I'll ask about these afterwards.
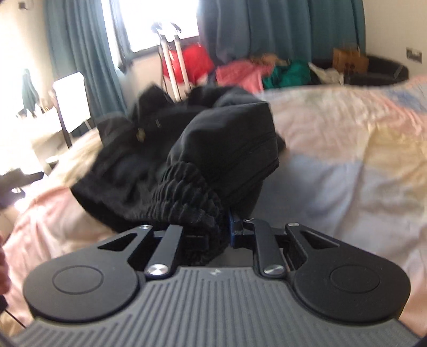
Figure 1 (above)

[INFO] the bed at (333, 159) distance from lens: 13.4 inches
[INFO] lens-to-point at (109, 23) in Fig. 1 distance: 49.7 inches
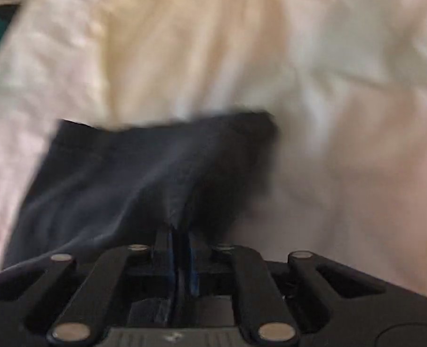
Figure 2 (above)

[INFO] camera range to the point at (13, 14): 37.8 inches
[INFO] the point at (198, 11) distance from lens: 12.6 inches
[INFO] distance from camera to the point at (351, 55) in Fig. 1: 45.7 inches
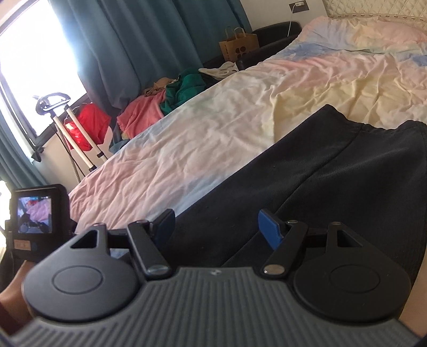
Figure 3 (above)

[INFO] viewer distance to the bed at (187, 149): 16.4 inches
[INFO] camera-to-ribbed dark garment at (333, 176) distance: 7.7 inches
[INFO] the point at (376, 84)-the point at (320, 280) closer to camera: The point at (320, 280)
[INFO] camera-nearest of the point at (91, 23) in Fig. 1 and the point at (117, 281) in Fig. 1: The point at (117, 281) in Fig. 1
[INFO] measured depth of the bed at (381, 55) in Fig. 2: 8.0 inches
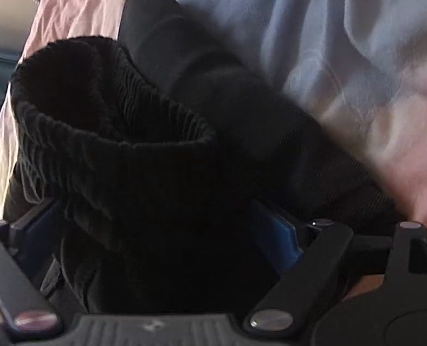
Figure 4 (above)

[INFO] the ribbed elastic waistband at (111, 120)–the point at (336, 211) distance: 3.9 inches
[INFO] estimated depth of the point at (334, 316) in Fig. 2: 2.6 inches
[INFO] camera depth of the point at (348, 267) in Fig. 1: 2.0 inches
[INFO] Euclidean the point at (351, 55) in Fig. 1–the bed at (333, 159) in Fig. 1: 58.7 inches
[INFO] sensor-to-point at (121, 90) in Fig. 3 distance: 52.2 inches
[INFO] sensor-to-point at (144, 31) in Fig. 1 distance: 56.3 inches
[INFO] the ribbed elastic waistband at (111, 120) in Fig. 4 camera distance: 6.6 inches
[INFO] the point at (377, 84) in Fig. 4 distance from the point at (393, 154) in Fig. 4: 1.3 inches
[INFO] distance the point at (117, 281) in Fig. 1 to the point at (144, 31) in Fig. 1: 78.3 inches
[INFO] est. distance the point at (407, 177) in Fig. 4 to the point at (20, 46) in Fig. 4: 77.2 inches
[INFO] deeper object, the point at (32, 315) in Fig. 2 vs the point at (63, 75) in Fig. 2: The point at (63, 75) in Fig. 2
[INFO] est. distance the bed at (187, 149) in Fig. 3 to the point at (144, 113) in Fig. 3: 38.5 inches
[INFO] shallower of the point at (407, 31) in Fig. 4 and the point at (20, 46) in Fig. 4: The point at (407, 31) in Fig. 4
